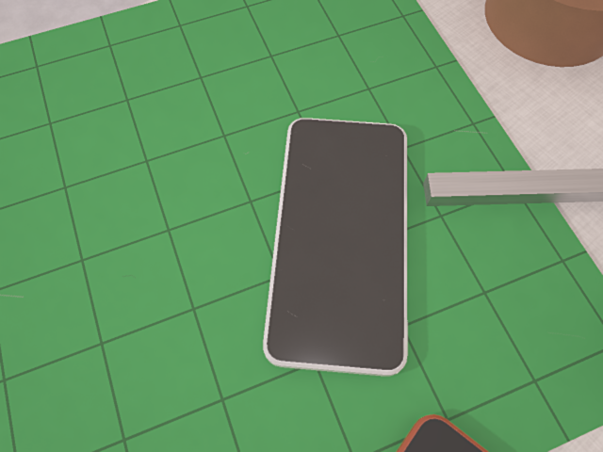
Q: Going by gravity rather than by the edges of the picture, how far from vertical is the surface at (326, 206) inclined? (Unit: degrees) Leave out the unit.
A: 90
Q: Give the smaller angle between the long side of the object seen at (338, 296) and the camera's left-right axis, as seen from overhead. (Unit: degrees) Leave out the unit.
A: 85
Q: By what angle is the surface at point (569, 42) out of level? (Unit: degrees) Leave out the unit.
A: 90
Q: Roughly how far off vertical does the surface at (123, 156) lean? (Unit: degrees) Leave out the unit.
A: 90
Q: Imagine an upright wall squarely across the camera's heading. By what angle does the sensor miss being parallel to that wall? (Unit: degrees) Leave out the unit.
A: 65
